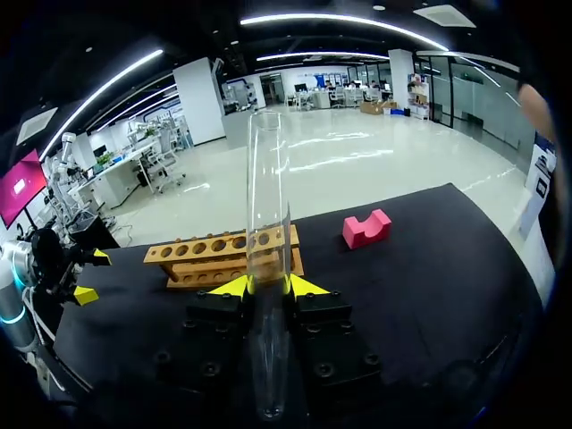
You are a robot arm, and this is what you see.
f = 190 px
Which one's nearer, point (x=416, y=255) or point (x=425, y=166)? point (x=416, y=255)
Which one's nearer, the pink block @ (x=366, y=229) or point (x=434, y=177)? the pink block @ (x=366, y=229)
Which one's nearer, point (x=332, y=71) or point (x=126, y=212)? point (x=126, y=212)
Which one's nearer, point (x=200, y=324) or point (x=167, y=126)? point (x=200, y=324)
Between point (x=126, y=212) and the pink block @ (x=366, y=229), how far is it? roughly 335 cm
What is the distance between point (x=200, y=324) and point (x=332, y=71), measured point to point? roughly 743 cm
